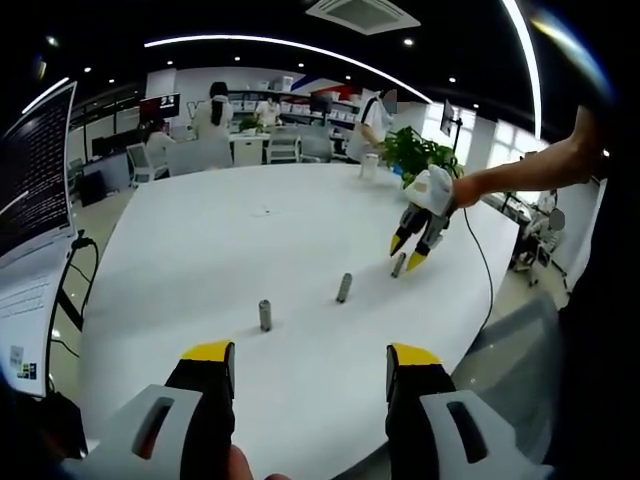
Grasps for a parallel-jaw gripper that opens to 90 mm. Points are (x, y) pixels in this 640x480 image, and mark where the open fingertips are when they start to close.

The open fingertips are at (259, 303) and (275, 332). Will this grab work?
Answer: Yes

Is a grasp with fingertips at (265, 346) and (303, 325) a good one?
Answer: No

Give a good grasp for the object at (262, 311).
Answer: [[256, 332], [273, 303]]

